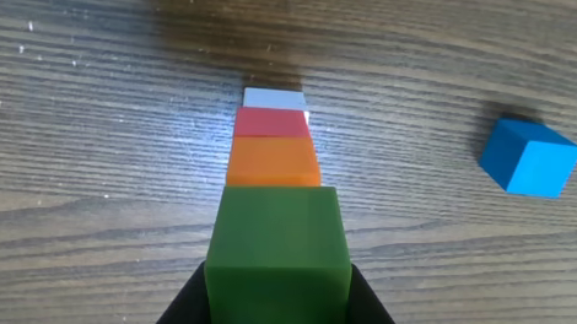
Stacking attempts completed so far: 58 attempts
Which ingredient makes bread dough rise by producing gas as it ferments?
Yeast
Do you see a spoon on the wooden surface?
No, there is no spoon in view.
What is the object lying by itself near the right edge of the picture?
It is a blue block.
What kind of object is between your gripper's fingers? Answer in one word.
Cube
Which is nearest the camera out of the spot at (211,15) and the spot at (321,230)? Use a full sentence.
Of the spot at (211,15) and the spot at (321,230), the lower depth value goes to the spot at (321,230).
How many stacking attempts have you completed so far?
I have completed 58 stacking attempts so far.
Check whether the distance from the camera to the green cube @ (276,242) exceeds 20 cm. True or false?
False
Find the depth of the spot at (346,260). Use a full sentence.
The distance between the lens and the spot at (346,260) is 7.9 cm.
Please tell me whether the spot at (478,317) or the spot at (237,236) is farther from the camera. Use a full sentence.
Of the spot at (478,317) and the spot at (237,236), the one with the larger depth is the spot at (478,317).
